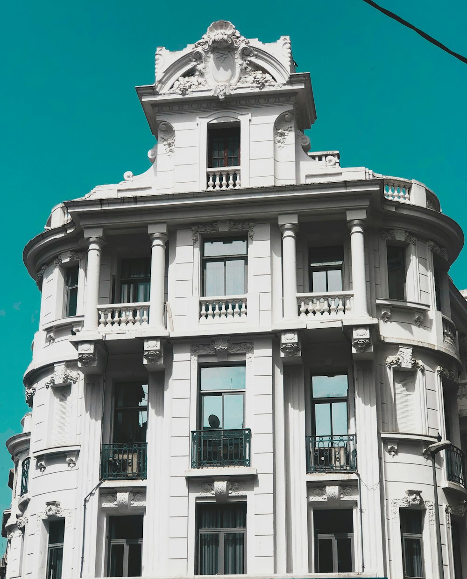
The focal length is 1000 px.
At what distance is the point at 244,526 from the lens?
30094 millimetres

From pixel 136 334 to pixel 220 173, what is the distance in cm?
658

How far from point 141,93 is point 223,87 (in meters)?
2.93

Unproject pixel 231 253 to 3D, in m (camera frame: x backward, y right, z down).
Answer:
(-33.47, -0.07, -1.22)

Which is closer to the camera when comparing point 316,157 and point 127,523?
point 127,523

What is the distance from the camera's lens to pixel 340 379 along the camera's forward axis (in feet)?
106

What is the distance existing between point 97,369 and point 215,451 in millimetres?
4862

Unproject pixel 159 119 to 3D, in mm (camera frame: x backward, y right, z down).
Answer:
(-35188, -2598, -6030)

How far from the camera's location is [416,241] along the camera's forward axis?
112 feet

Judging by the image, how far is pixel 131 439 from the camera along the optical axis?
1280 inches

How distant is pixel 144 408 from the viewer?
32.9 m

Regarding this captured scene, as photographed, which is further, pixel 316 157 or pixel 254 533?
pixel 316 157

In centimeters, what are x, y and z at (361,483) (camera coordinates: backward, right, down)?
(-3008, 386, 587)

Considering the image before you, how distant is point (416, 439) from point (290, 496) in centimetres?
436

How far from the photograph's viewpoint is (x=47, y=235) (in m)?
35.6

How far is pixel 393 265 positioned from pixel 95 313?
33.3 ft

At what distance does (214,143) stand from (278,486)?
12.5 m

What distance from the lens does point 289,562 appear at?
1160 inches

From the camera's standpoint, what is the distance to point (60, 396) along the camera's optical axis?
34.0 m

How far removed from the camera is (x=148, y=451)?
103 ft
